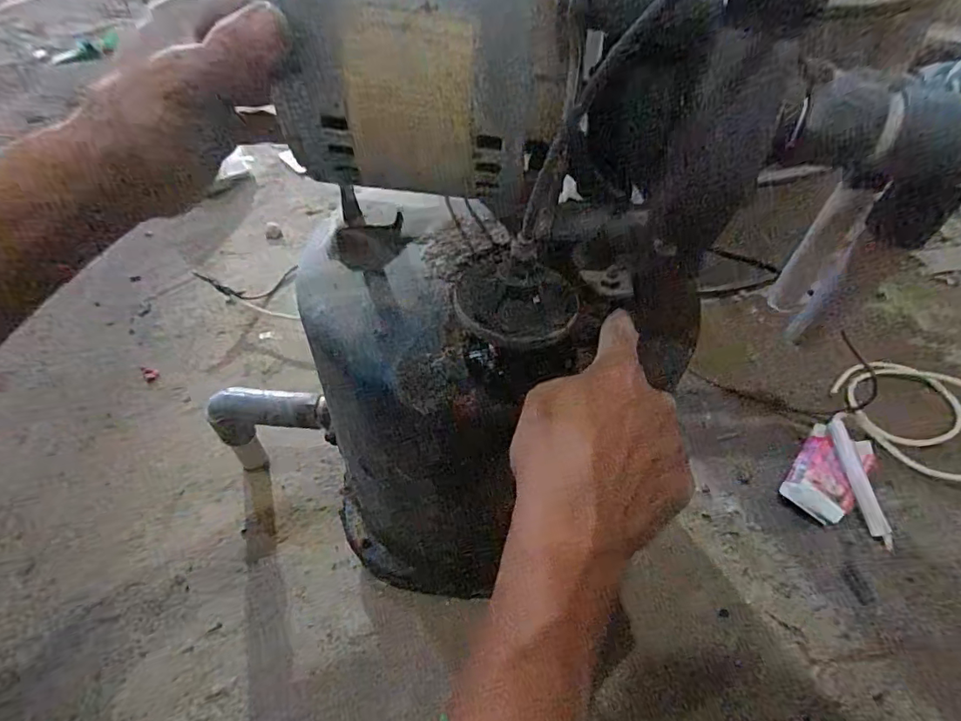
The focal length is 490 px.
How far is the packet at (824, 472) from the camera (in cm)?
63.0
